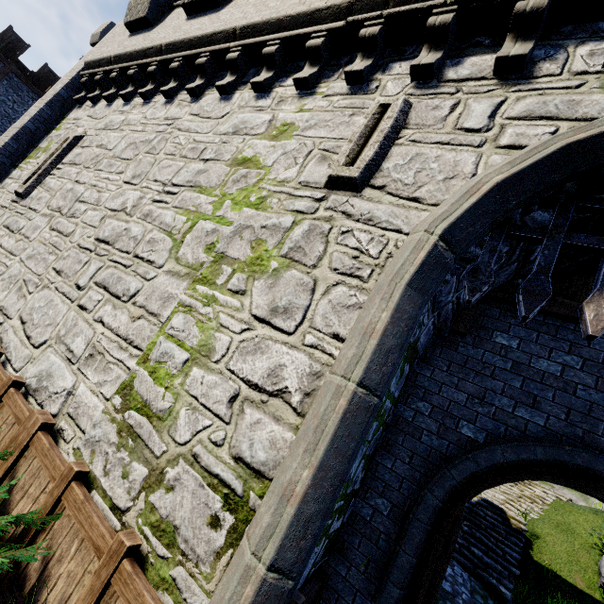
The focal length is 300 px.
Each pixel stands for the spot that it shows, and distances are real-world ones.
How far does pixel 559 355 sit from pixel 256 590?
4.67 metres

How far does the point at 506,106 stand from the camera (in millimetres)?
3338

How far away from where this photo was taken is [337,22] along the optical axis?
496 centimetres

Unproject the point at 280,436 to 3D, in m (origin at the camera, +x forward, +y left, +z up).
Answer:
(2.59, 0.18, -1.15)

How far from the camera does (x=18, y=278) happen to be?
5.78 m

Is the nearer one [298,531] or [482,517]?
[298,531]

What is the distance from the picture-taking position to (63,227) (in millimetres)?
6078

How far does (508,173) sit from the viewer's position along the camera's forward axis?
2.68m

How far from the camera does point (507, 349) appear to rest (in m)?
4.51

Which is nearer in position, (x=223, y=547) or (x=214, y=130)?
(x=223, y=547)

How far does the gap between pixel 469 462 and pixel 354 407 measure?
2658 mm

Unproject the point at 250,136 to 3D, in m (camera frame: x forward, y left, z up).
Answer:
(5.07, 0.86, 2.78)

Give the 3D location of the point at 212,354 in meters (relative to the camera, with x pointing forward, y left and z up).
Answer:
(3.25, 0.96, -0.56)

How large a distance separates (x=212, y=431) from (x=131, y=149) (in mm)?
6599

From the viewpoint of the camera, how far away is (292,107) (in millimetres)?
5016

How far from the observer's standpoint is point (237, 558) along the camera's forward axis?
2.18 metres

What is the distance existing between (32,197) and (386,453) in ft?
32.1

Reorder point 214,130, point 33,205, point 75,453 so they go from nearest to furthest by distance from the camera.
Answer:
1. point 75,453
2. point 214,130
3. point 33,205

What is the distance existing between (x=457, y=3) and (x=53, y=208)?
824 centimetres

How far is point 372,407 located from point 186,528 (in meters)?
1.87

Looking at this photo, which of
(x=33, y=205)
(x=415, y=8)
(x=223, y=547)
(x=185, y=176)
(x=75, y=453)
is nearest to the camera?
(x=223, y=547)

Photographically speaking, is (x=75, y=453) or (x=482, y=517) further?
(x=482, y=517)

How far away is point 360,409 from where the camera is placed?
7.61 feet
